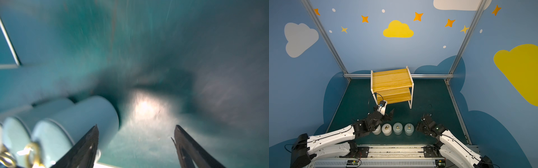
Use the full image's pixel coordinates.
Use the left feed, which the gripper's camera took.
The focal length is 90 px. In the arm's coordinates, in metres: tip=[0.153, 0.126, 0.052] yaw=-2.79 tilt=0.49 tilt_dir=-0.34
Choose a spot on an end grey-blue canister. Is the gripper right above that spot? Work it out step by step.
End grey-blue canister: at (87, 113)
Going straight down, the gripper lands at: (147, 109)
Error right in the image ≈ -0.070 m
Error up in the image ≈ 0.002 m
Image right, in the arm's axes = (cos(yaw), sin(yaw)) = (cos(-2.79), sin(-2.79)) = (-0.939, -0.344)
Image up, in the arm's axes = (-sin(yaw), cos(yaw)) = (0.344, -0.939)
Move = error right × image right + error up × image up = -0.070 × (-0.939, -0.344) + 0.002 × (0.344, -0.939) = (0.066, 0.022) m
Goal = tip + move = (0.153, 0.126) + (0.066, 0.022) = (0.219, 0.148) m
Distance to move = √(0.066² + 0.022²) = 0.070 m
Lined up (within 0.02 m)? 0.070 ≥ 0.02, so no
